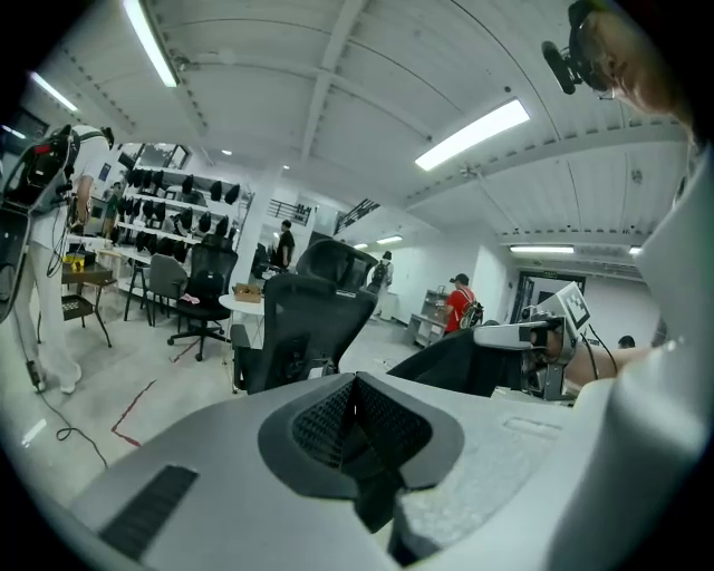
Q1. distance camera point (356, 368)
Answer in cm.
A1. 206.2 centimetres.

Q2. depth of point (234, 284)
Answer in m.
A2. 2.321 metres.

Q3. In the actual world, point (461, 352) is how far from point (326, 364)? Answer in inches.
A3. 25.3 inches.

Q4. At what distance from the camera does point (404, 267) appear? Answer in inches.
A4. 182.3 inches.

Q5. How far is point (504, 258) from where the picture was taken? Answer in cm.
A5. 326.2 centimetres.

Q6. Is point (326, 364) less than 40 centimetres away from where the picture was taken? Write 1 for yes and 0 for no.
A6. 0

